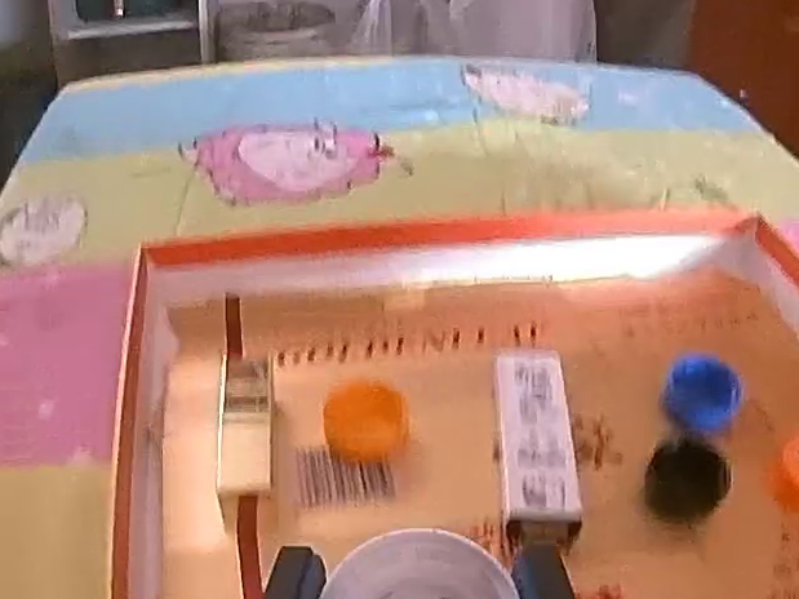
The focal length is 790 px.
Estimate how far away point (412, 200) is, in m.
0.422
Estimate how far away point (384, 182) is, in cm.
43.7
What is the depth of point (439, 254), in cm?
35.1
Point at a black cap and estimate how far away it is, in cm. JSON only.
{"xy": [689, 484], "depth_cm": 25.9}
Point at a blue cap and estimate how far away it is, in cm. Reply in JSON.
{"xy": [700, 389], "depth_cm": 29.5}
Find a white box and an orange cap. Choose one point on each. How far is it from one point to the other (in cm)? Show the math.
White box: pixel (536, 447), depth ≈ 26.6 cm
Orange cap: pixel (365, 421), depth ≈ 27.2 cm
Gap in the image plane ≈ 5.9 cm
Depth gap = 27.2 − 26.6 = 0.6 cm
Distance = √(gap in the image plane² + depth gap²) = √(5.9² + 0.6²) = 5.9 cm
